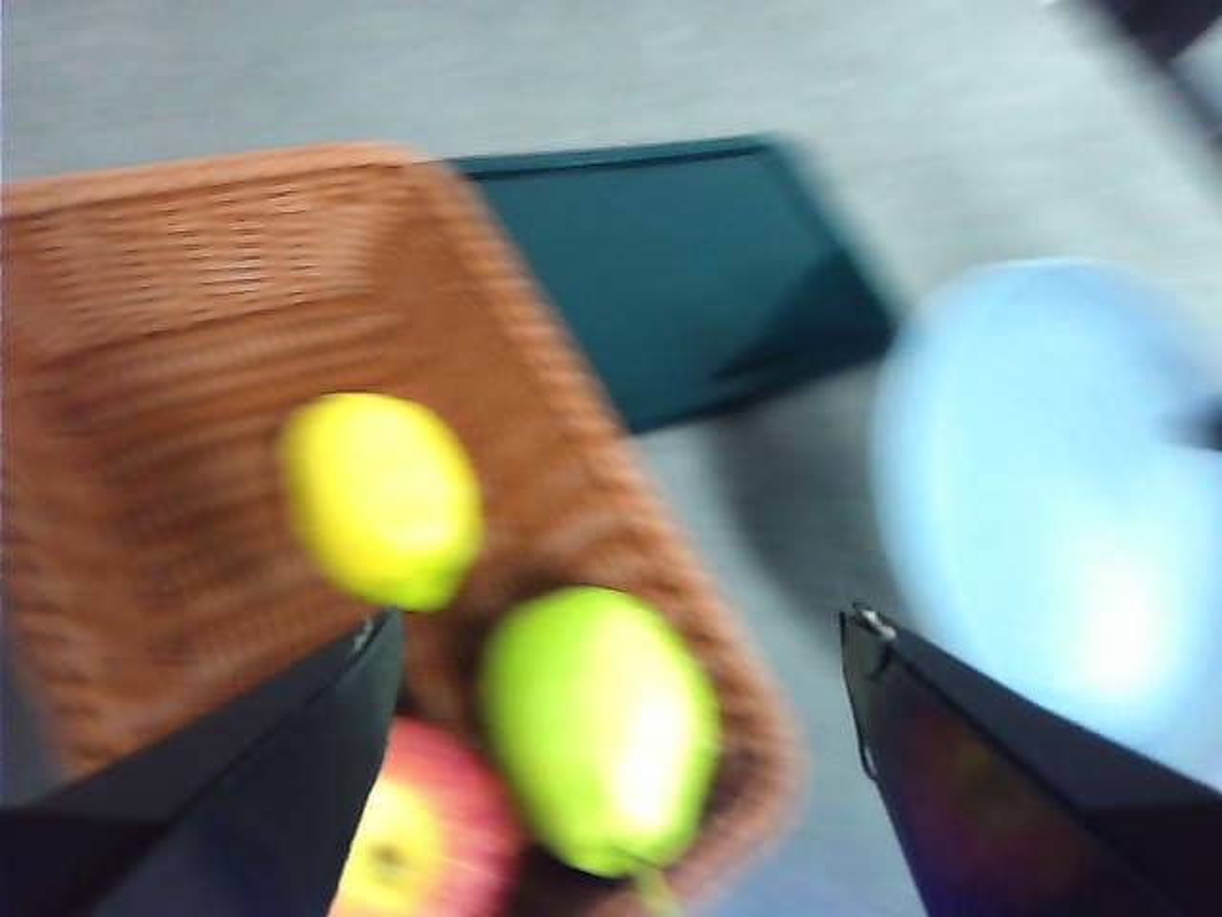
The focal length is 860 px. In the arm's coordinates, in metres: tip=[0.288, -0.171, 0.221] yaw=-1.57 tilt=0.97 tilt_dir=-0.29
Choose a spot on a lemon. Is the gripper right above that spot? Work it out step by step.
Lemon: pixel (384, 497)
Going straight down, the gripper lands at: (439, 798)
Error right in the picture: about -0.026 m
Error up in the picture: about 0.091 m
Picture right, in the arm's axes = (cos(yaw), sin(yaw)) = (cos(-1.57), sin(-1.57)) = (0.001, -1.000)
Picture up, in the arm's axes = (-sin(yaw), cos(yaw)) = (1.000, 0.001)
Move = error right * picture right + error up * picture up = -0.026 * (0.001, -1.000) + 0.091 * (1.000, 0.001) = (0.091, 0.026) m
Target = tip + move = (0.288, -0.171) + (0.091, 0.026) = (0.379, -0.145) m
Distance to move = sqrt(0.091^2 + 0.026^2) = 0.095 m
Lined up (within 0.02 m)? 0.095 >= 0.02, so no
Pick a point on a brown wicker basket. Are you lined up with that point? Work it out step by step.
Brown wicker basket: pixel (155, 344)
Going straight down, the gripper lands at: (439, 798)
Error right in the picture: about -0.113 m
Error up in the picture: about 0.163 m
Picture right, in the arm's axes = (cos(yaw), sin(yaw)) = (cos(-1.57), sin(-1.57)) = (0.001, -1.000)
Picture up, in the arm's axes = (-sin(yaw), cos(yaw)) = (1.000, 0.001)
Move = error right * picture right + error up * picture up = -0.113 * (0.001, -1.000) + 0.163 * (1.000, 0.001) = (0.163, 0.113) m
Target = tip + move = (0.288, -0.171) + (0.163, 0.113) = (0.451, -0.058) m
Distance to move = sqrt(0.163^2 + 0.113^2) = 0.198 m
Lined up (within 0.02 m)? 0.198 >= 0.02, so no
